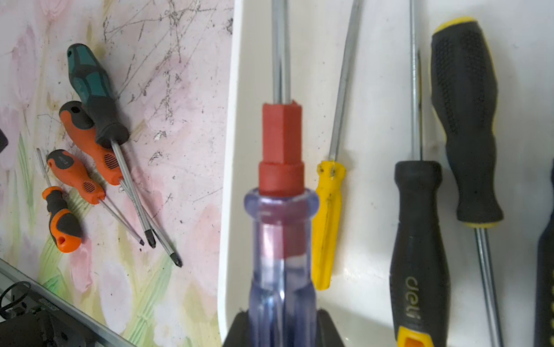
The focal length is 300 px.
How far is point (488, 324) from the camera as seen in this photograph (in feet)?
0.470

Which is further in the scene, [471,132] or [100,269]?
[100,269]

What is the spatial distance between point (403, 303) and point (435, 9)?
13.7 cm

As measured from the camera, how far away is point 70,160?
32.2 cm

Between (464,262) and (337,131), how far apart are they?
0.089 meters

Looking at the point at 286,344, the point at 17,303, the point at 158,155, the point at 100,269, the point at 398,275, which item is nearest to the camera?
the point at 286,344

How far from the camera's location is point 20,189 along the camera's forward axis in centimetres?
43.1

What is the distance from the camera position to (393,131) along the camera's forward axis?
6.32 inches

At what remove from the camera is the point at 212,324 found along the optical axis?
0.791 ft

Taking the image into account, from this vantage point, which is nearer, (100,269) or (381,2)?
(381,2)

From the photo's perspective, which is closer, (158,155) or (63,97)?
(158,155)

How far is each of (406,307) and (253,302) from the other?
93mm

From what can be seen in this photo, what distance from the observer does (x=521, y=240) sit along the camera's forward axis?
0.442 ft

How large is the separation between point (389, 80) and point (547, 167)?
7.9 cm

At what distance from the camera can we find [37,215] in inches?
15.91

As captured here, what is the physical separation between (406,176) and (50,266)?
44.1cm

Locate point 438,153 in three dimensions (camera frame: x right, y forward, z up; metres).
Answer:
(0.083, 0.150, 0.010)

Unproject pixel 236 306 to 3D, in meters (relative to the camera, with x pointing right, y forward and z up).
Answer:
(-0.020, 0.147, -0.060)

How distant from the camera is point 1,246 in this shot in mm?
472

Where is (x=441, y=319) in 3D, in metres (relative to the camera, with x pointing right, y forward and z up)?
(0.073, 0.133, -0.060)

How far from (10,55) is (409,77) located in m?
0.562

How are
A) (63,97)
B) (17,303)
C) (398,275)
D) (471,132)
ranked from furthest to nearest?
(17,303)
(63,97)
(398,275)
(471,132)

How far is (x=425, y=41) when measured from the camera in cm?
15.0
